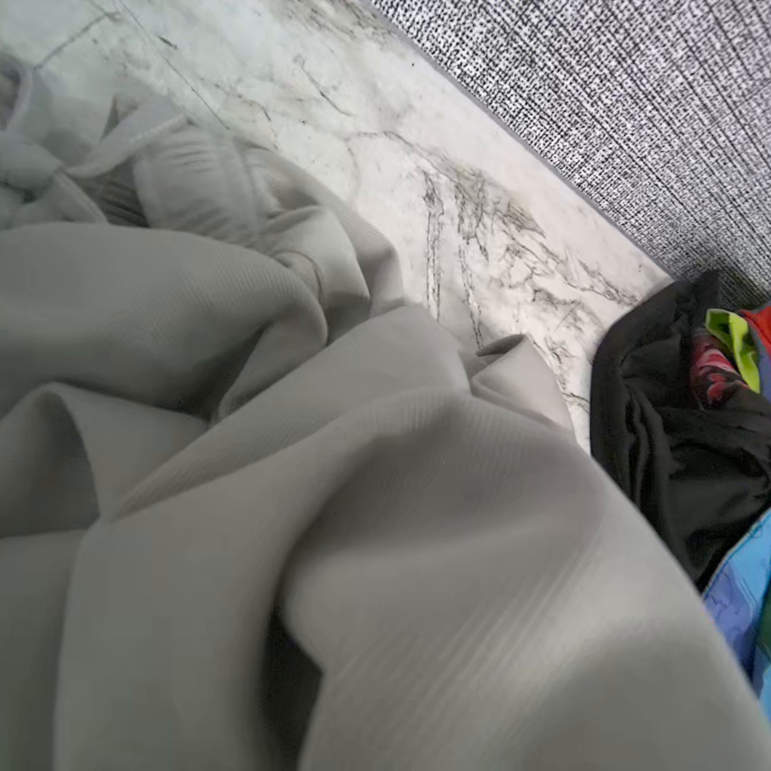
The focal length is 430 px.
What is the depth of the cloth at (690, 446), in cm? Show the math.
Real span ≈ 17.6 cm
Edges: (631, 311), (733, 544)
Span in pixels = √((733 − 631)² + (544 − 311)²) = 254 px
Distance from the camera = focal length × real span / span in pixels = 430 × 17.6 / 254 = 29.8 cm
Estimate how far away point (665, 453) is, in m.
0.27
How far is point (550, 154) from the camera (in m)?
0.38
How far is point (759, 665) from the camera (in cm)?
26.7
